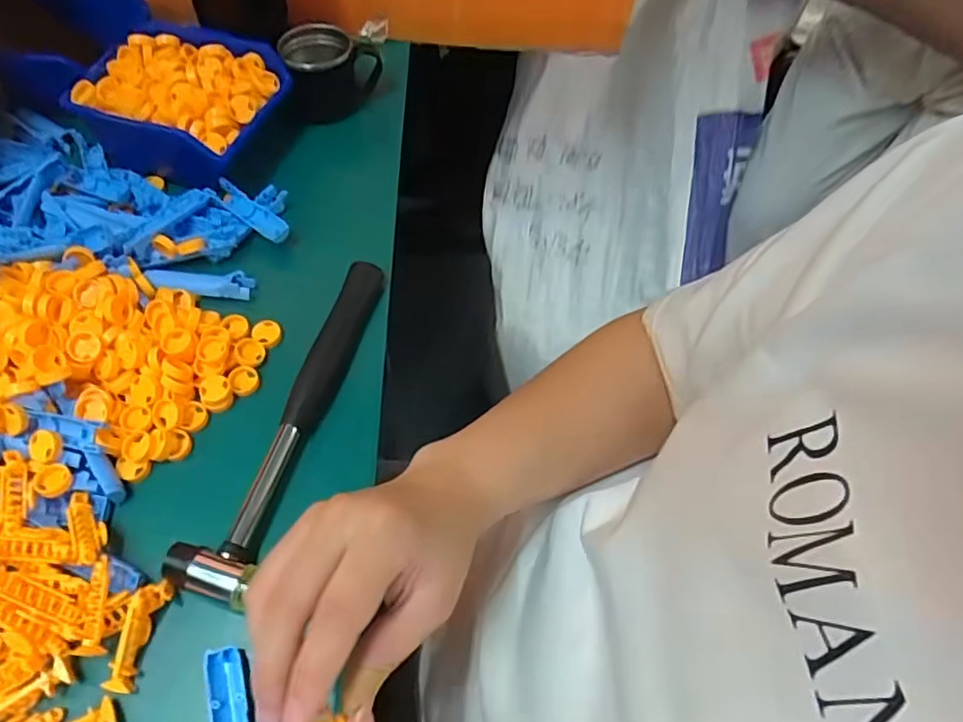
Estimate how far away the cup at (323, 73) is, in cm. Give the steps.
Edge pixels: (284, 63), (383, 63)
Real size: about 8.5 cm
Size in pixels = 383 - 284 = 99 px
Focal length: about 610 px
Depth = focal length * real size / size in pixels = 610 * 8.5 / 99 = 52.4 cm
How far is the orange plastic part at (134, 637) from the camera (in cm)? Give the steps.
Edge pixels: (162, 580), (114, 694)
Real size: about 6.4 cm
Size in pixels = sqrt((162 - 114)^2 + (694 - 580)^2) = 124 px
Depth = focal length * real size / size in pixels = 610 * 6.4 / 124 = 31.5 cm
